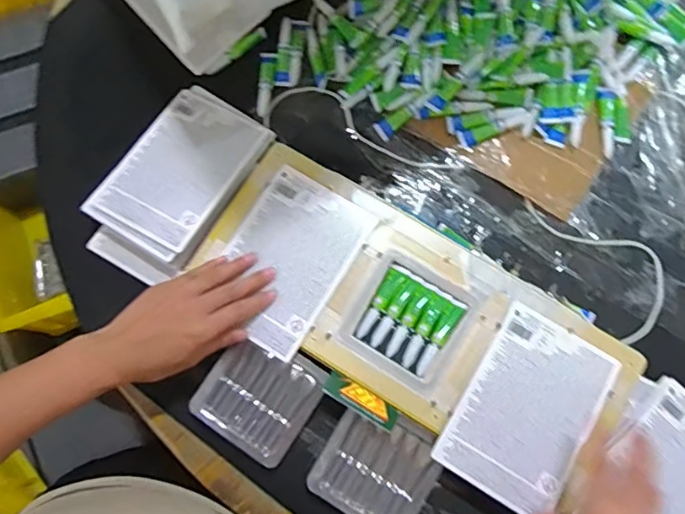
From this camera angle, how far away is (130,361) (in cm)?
45.7

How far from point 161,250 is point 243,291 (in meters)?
0.101

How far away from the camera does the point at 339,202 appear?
0.555 m

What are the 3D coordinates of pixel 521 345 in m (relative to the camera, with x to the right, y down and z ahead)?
(0.171, 0.084, 0.517)

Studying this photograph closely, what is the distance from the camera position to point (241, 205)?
55.6 cm

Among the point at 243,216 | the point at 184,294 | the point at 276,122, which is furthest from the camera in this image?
the point at 276,122

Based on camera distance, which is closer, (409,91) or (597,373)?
(597,373)

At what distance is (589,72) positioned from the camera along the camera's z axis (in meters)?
0.588

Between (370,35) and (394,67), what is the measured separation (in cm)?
5.0

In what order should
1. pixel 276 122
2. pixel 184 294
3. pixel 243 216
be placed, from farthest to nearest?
pixel 276 122 > pixel 243 216 > pixel 184 294

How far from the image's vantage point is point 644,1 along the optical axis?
24.58 inches

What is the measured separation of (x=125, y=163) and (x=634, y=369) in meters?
0.550

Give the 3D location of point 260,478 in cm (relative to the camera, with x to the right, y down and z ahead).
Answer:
(-8.1, 21.9, 53.6)

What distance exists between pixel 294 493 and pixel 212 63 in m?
0.474

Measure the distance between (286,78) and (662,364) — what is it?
0.503 metres

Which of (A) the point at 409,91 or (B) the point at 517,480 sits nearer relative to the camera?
(B) the point at 517,480

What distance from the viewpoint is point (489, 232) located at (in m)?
0.583

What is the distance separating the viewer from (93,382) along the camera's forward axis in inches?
17.54

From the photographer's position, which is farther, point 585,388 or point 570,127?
point 570,127

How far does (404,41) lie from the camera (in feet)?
2.010

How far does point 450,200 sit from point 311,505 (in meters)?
0.345

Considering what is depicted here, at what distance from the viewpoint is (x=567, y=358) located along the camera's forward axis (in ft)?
1.689

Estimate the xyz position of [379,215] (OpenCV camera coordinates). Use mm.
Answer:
(37, -42, 548)
